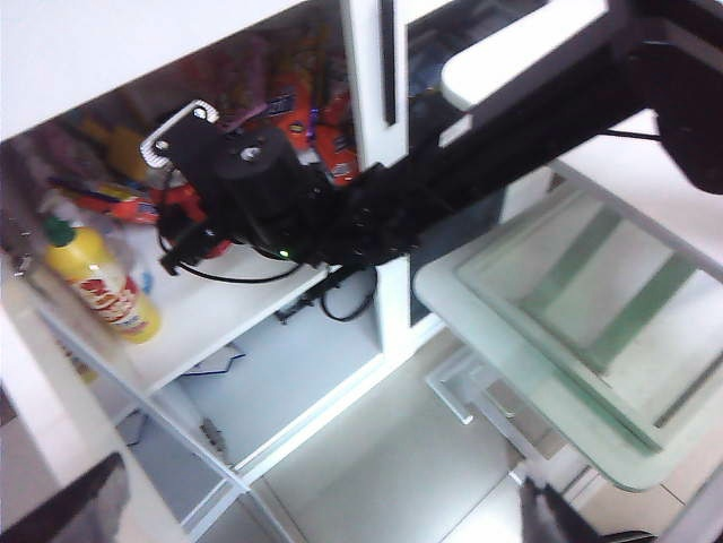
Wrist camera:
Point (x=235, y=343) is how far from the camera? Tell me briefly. From where the picture was taken, point (x=235, y=343) is about 46.7 in away.
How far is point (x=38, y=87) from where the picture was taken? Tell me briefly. In this image, the depth of point (x=38, y=87) is roughly 14.3 in.
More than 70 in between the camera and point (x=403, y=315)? nope
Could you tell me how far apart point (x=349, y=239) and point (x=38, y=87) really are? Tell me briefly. The distance separating point (x=349, y=239) and point (x=38, y=87) is roughly 9.6 in.
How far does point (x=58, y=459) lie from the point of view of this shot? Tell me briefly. Point (x=58, y=459) lies at roughly 9.0 in from the camera.
